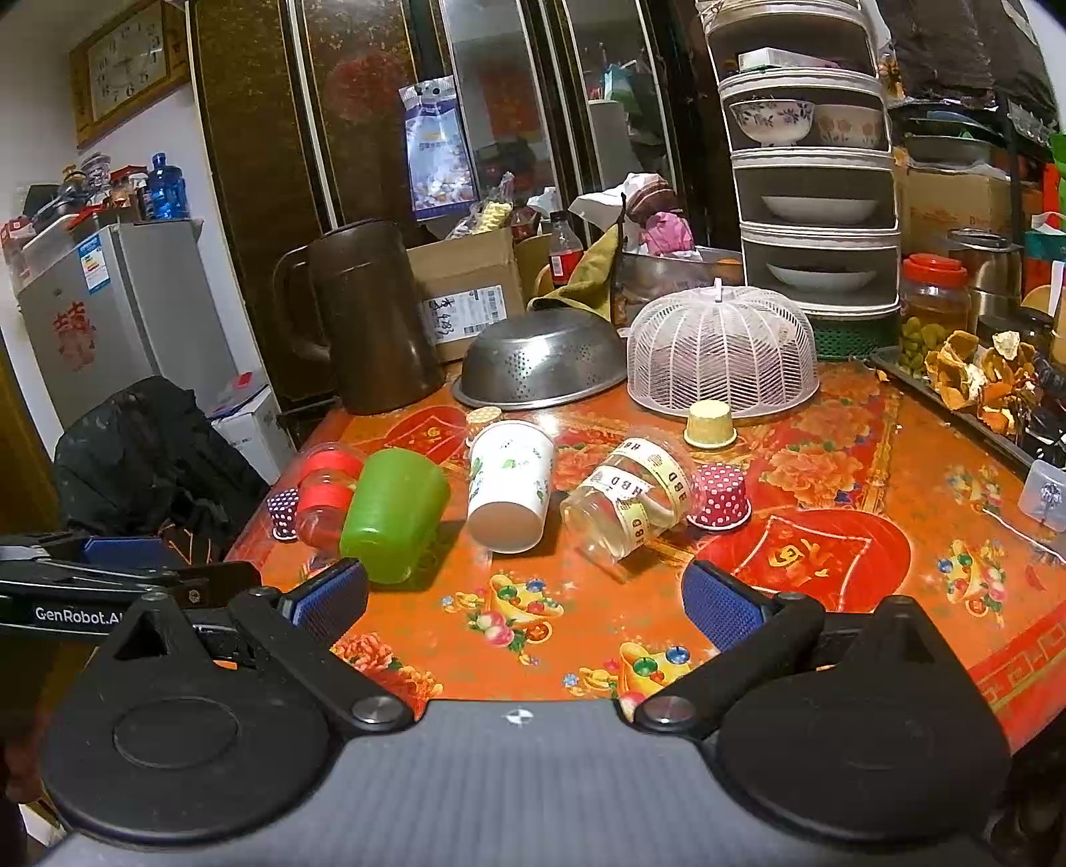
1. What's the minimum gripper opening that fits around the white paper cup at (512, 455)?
0.056 m
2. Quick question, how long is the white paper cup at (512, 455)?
0.095 m
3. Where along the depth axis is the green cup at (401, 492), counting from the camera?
0.328 m
